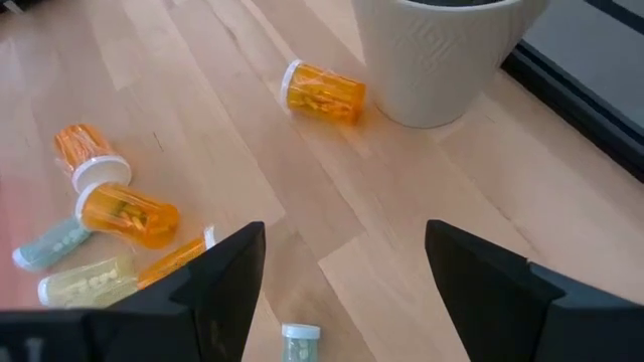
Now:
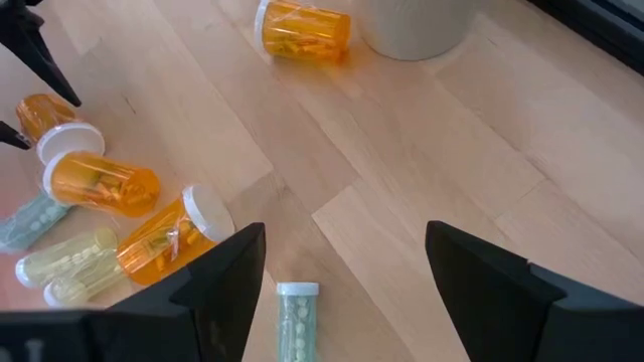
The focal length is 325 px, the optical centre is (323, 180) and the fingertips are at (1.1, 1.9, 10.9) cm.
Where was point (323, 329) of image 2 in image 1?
out of view
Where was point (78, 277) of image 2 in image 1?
[98, 301]
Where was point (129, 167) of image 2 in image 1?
[154, 202]
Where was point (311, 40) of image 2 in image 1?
[330, 101]
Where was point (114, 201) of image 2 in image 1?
[135, 231]
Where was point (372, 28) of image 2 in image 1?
[385, 95]
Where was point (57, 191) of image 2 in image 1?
[85, 217]
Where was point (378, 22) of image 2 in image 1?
[391, 94]
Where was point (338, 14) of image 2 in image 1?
[355, 82]
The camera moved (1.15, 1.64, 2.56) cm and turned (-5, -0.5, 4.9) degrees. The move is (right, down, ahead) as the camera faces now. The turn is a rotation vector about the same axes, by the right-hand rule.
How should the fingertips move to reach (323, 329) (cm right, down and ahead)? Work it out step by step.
In image 1: out of view, so can't triangulate
Depth by eye ~ 21.0 cm
Right of the camera = (x - centre x) * depth / focal length = (323 - 323) * 21.0 / 325 = 0.0 cm
Down from the camera = (y - centre y) * depth / focal length = (329 - 180) * 21.0 / 325 = 9.6 cm
From the fingertips = (right, down, depth) - fingertips = (0.0, 9.6, 21.0) - (1.1, 1.9, 10.9) = (-1.1, 7.7, 10.1) cm
Between the fingers? no
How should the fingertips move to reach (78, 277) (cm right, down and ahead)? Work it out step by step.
In image 1: (98, 301)
Lens distortion: small
With the camera's turn undone = (98, 301) rotated by (5, 0.5, -4.9) degrees = (118, 287)
Shift in x = 118 - 78 = 40 px
Pixels from centre = 118 - 323 = -205 px
Depth = (focal length * move right - pixels from centre * move ahead) / shift = (325 * 1.15 - (-205) * 2.56) / 40 = (373.75 - (-524.8)) / 40 = 898.55 / 40 = 22.5 cm
Right of the camera ~ -17.2 cm
Down from the camera ~ 6.8 cm
From the fingertips = (right, down, depth) - fingertips = (-17.2, 6.8, 22.5) - (1.1, 1.9, 10.9) = (-18.3, 4.9, 11.6) cm
Between the fingers? no
